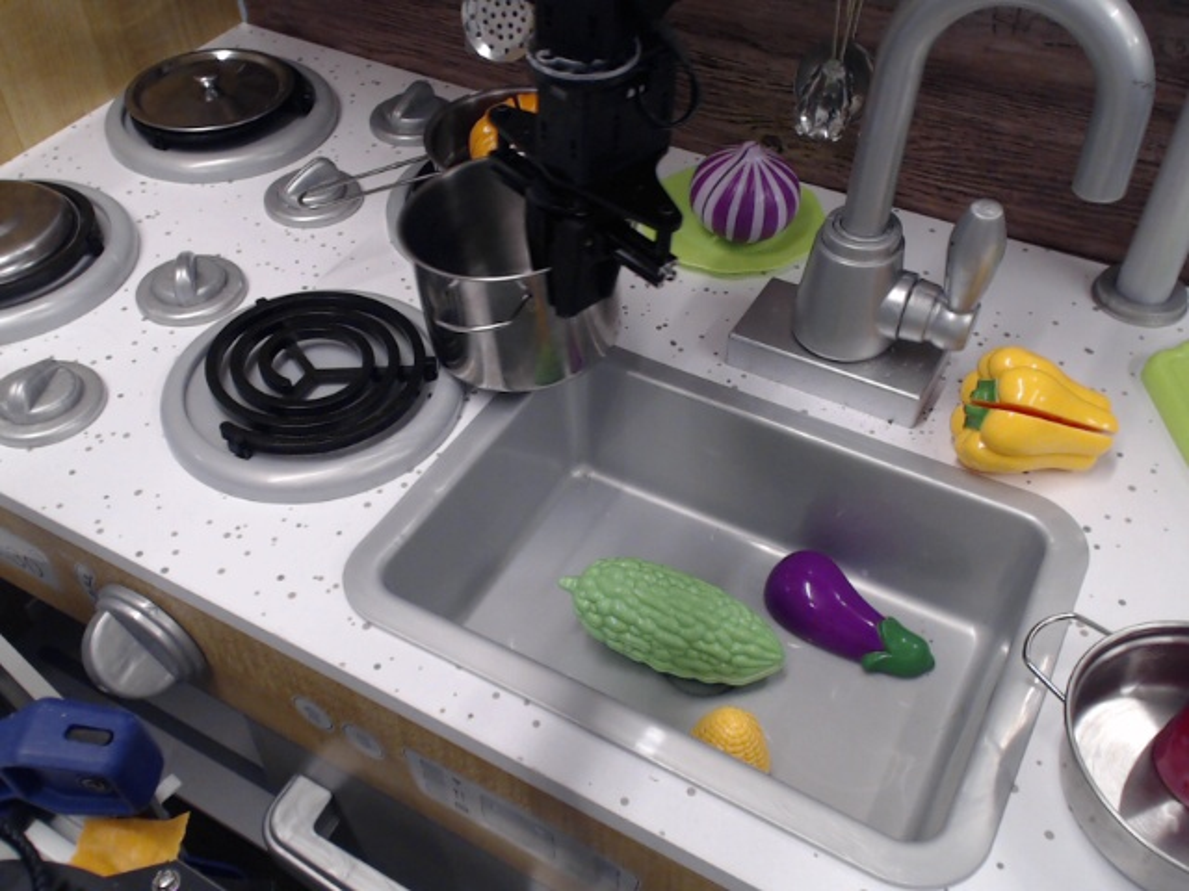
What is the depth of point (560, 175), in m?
0.418
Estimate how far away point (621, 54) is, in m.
0.390
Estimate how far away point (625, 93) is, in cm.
40.1
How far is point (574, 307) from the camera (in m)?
0.454
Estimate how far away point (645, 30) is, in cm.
38.0
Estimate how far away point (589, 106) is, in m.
0.392
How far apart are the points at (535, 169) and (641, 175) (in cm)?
4.5
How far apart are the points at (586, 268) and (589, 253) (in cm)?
0.7
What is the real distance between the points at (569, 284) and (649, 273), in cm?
4.0
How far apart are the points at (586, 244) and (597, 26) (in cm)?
8.2
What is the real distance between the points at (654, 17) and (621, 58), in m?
0.017
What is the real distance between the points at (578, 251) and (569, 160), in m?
0.035
